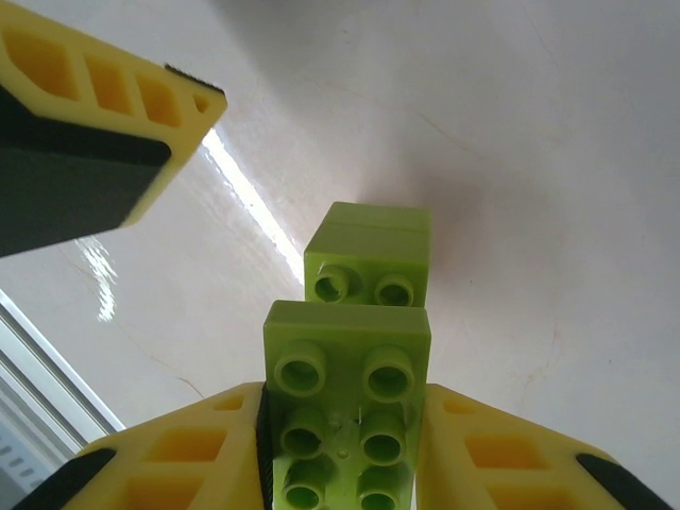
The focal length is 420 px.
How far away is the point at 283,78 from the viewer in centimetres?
16.7

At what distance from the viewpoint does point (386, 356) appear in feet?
0.26

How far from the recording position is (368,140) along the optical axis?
0.556ft

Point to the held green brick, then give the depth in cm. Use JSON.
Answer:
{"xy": [345, 424], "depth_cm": 8.6}

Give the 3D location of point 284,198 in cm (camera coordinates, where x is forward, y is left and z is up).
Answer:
(18.6, 2.4, 2.5)

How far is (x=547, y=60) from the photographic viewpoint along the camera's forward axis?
0.15m

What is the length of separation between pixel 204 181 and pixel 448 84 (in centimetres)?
11.3

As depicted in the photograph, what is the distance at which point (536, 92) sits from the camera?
15.1cm

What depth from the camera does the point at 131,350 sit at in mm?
240

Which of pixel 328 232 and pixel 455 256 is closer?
pixel 328 232

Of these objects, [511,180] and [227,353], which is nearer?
[511,180]

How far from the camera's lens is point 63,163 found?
2.62 inches

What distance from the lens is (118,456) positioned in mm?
62

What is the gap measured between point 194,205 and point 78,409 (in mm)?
177

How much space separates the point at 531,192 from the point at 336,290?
0.322 ft

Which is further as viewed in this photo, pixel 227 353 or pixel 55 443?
pixel 55 443

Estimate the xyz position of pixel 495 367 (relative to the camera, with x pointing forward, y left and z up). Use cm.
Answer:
(19.6, -7.4, -5.3)

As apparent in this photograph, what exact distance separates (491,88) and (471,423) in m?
0.13
